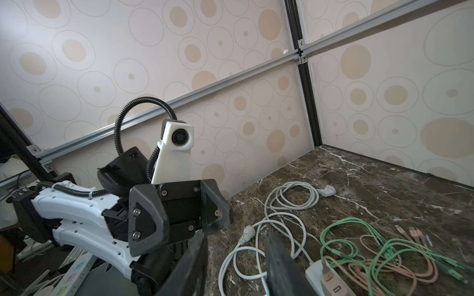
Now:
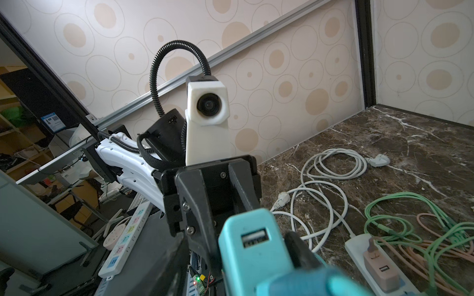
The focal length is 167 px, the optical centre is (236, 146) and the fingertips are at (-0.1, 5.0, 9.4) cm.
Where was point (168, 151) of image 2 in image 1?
[127, 183]
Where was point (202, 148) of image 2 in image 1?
[170, 171]
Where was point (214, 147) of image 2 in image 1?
[178, 171]
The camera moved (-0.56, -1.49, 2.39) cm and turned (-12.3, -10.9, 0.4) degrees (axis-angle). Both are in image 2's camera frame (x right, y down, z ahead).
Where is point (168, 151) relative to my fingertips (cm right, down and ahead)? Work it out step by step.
Match in image 1: (127, 183)
Lens distortion: small
Corrected for the turn = (127, 183) rotated by (12.3, 10.9, -0.4) degrees = (170, 145)
Shift in y = 145 − 151 = -6 px, too small to triangulate
Depth ≈ 22.5 cm
Right of the camera = (x − centre x) × depth / focal length = (168 − 236) × 22.5 / 167 = -9.2 cm
Down from the camera = (y − centre y) × depth / focal length = (151 − 146) × 22.5 / 167 = 0.7 cm
Offset = (right, down, depth) − fingertips = (-9.2, 0.7, 22.5) − (-0.1, 5.0, 9.4) = (-9.1, -4.3, 13.1) cm
Is that point where the fingertips would close? no
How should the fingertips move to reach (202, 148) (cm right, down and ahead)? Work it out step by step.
Match in image 1: (170, 171)
Lens distortion: small, but non-square pixels can throw off triangulation
Depth ≈ 16.6 cm
Right of the camera = (x − centre x) × depth / focal length = (202 − 236) × 16.6 / 167 = -3.4 cm
Down from the camera = (y − centre y) × depth / focal length = (148 − 146) × 16.6 / 167 = 0.2 cm
Offset = (right, down, depth) − fingertips = (-3.4, 0.2, 16.6) − (-0.1, 5.0, 9.4) = (-3.3, -4.8, 7.2) cm
Is that point where the fingertips would close? no
